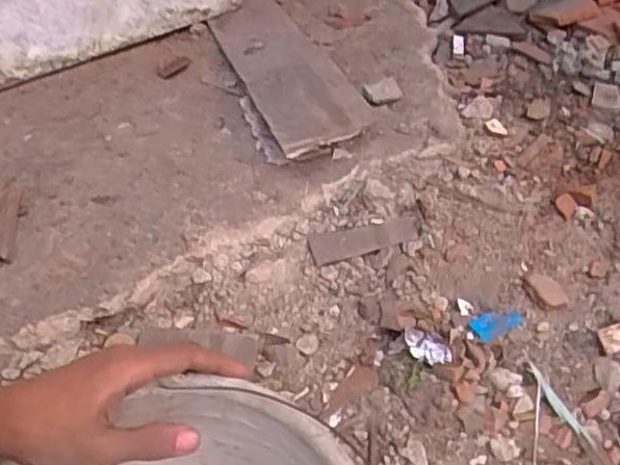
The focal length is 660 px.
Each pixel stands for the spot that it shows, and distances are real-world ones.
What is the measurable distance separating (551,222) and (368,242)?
20.3 cm

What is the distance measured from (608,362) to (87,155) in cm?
63.7

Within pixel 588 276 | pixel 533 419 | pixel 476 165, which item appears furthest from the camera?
pixel 476 165

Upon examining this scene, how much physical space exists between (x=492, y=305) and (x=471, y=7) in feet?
1.672

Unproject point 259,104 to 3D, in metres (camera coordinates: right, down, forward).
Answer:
(-0.061, -0.157, 0.821)

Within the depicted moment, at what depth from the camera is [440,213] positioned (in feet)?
2.355

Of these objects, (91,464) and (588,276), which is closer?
(91,464)

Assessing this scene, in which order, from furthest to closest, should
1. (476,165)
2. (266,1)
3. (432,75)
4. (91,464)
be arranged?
(266,1) → (432,75) → (476,165) → (91,464)

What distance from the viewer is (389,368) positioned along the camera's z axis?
24.50 inches

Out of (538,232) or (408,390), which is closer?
(408,390)

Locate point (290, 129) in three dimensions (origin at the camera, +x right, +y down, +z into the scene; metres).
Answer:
(-0.021, -0.116, 0.749)

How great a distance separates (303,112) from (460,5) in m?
0.371

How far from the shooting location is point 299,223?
2.311 feet

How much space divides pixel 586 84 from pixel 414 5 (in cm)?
30.3

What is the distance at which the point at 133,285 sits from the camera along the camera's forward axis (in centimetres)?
65.7

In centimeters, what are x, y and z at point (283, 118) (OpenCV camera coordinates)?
(-3.0, -13.2, 76.6)

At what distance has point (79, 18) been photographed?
99.0 centimetres

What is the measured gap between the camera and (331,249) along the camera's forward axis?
696mm

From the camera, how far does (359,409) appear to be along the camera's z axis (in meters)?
0.602

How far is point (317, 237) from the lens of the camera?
0.703 meters

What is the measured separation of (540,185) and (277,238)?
1.014 ft

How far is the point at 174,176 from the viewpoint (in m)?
0.769

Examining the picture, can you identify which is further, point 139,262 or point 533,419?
point 139,262
